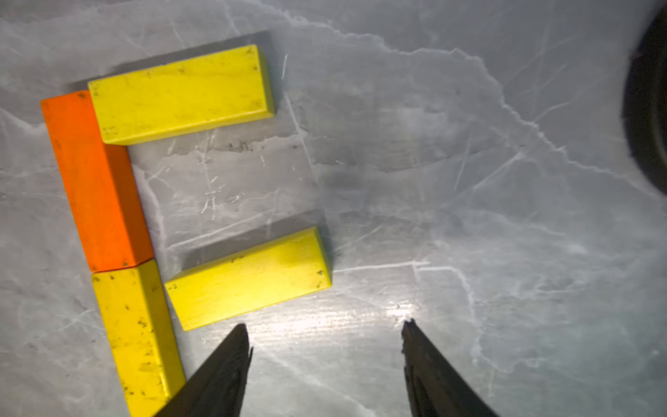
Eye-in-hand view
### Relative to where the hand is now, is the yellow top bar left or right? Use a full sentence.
For alignment with the yellow top bar, the direction of travel is left.

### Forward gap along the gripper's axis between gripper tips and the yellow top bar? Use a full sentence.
Along the gripper's pointing direction, the yellow top bar lies ahead of the fingertips by 63 millimetres.

